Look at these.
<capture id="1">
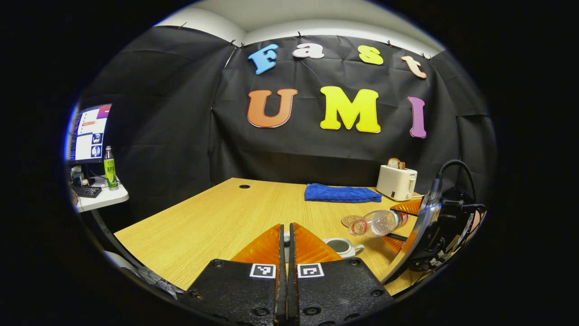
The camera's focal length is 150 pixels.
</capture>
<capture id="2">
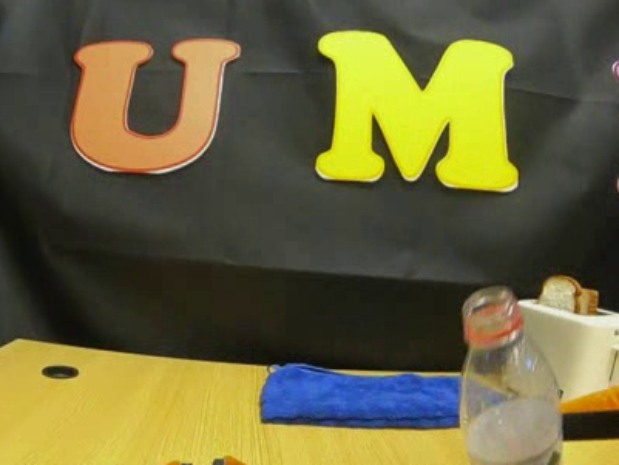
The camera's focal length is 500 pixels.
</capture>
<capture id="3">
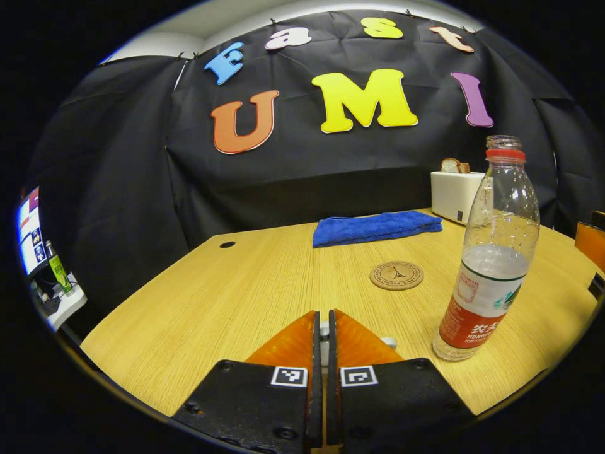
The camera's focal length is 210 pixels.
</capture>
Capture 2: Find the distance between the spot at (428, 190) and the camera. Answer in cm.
80.1

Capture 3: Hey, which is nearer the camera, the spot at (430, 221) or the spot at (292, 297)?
spot at (292, 297)

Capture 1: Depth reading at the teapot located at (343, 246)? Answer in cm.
19.3

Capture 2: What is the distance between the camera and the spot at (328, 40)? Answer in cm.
83.8

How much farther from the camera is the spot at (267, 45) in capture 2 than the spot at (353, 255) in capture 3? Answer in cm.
44.5

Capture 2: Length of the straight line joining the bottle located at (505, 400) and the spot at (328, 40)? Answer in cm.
78.8

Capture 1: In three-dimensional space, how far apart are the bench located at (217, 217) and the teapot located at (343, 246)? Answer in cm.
33.1

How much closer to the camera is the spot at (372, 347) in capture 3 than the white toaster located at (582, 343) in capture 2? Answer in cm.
48.7

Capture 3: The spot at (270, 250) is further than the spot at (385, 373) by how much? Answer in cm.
46.9

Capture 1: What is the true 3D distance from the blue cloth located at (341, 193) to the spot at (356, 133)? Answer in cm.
38.9

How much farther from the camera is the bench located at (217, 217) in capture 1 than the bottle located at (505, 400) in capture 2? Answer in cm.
13.2

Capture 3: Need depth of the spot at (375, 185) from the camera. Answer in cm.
63.3

